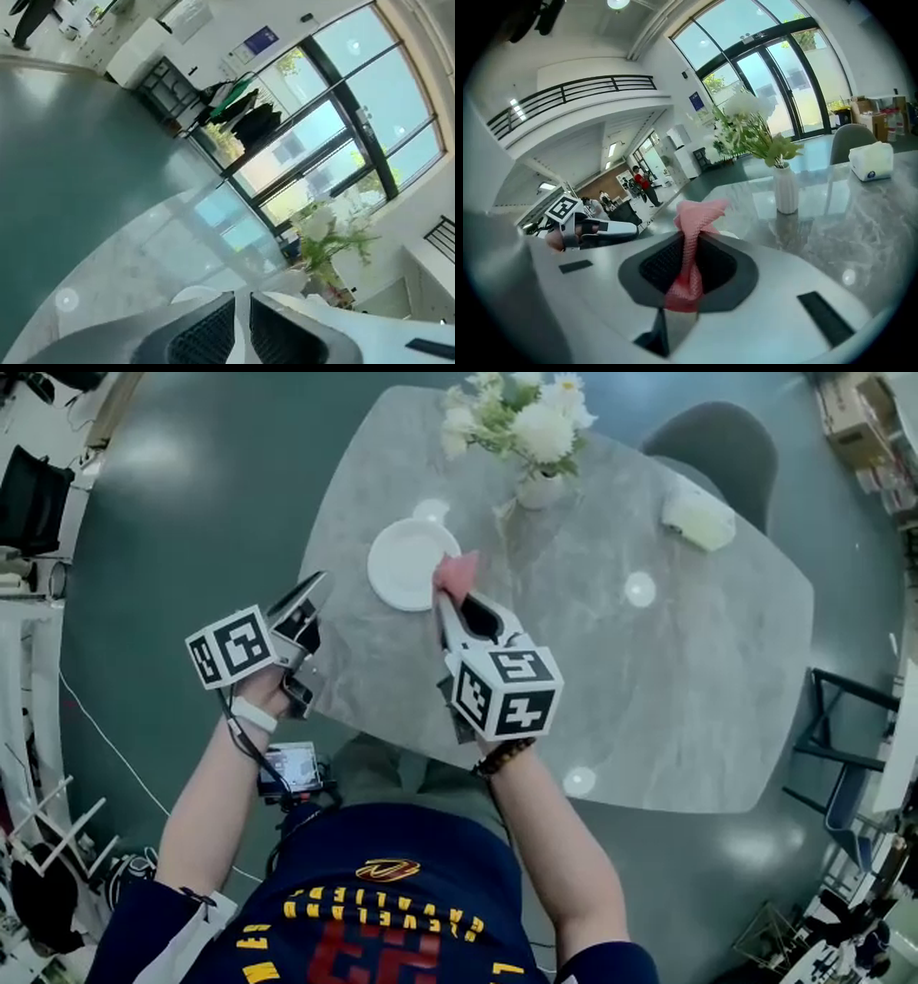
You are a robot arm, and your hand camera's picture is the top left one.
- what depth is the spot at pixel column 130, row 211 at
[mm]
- 1131 mm
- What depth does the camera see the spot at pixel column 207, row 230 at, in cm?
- 41 cm
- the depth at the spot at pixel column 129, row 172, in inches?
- 55 in
